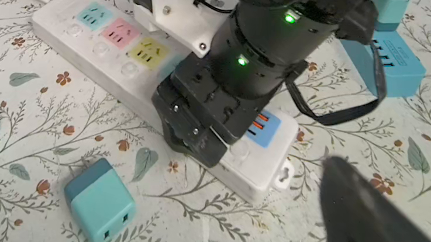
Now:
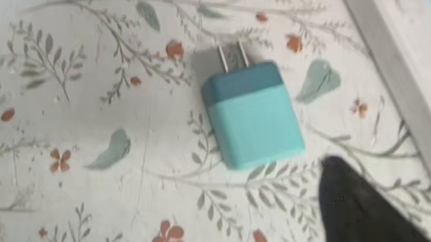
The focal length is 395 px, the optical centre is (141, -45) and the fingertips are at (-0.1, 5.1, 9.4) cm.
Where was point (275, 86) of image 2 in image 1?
[105, 173]
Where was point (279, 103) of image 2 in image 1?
[108, 181]
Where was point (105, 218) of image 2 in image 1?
out of view
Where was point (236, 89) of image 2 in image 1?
[79, 186]
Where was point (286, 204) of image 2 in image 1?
out of view
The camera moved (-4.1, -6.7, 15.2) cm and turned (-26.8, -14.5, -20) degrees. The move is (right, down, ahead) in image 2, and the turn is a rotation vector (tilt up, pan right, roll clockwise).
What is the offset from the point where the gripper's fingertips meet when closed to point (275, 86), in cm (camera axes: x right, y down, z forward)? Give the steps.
Same point in image 1: (105, 173)
Lens distortion: small, but non-square pixels can throw off triangulation
Depth by eye ≈ 21.6 cm
Right of the camera ≈ 7.3 cm
Down from the camera ≈ 6.7 cm
From the fingertips = (right, down, depth) − fingertips = (7.3, 6.7, 21.6) − (-0.1, 5.1, 9.4) = (7.4, 1.6, 12.2) cm
Between the fingers? no
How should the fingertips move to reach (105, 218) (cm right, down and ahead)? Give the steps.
Same point in image 1: out of view, so can't triangulate
Depth by eye ≈ 20.7 cm
Right of the camera ≈ -1.9 cm
Down from the camera ≈ 12.9 cm
From the fingertips = (right, down, depth) − fingertips = (-1.9, 12.9, 20.7) − (-0.1, 5.1, 9.4) = (-1.8, 7.8, 11.3) cm
Between the fingers? no
